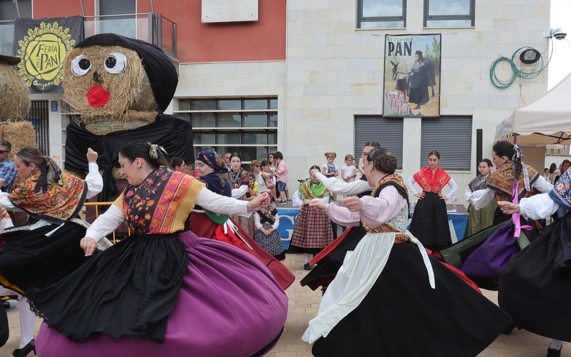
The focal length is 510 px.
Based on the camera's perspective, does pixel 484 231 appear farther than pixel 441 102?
No

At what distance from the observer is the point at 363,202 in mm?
3437

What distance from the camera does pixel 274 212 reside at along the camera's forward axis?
747 cm

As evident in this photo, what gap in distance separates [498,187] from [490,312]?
2.49 m

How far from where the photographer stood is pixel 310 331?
3.37 m

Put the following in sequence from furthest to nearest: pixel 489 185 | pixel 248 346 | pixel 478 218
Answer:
1. pixel 478 218
2. pixel 489 185
3. pixel 248 346

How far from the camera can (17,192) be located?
4.48 metres

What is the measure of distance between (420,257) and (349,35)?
9495 mm

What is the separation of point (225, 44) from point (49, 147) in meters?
5.42

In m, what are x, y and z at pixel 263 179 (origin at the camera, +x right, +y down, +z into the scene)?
(-0.43, 0.02, 9.88)

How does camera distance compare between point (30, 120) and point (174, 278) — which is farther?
point (30, 120)

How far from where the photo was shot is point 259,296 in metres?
3.20

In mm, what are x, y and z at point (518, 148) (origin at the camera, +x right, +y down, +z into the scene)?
(2552, -328, 5687)

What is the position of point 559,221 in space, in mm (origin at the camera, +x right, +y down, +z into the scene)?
(2104, 331, 4012)

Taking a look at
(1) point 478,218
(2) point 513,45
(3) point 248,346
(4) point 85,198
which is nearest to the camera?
(3) point 248,346

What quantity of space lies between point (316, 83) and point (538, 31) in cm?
512

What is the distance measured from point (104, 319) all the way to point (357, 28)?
10870mm

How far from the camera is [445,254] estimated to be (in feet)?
16.9

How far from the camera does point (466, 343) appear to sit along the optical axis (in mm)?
3307

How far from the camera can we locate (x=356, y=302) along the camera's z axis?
333 cm

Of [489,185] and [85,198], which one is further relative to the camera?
[489,185]

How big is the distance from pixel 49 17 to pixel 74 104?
8.37m

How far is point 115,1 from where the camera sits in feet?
43.4
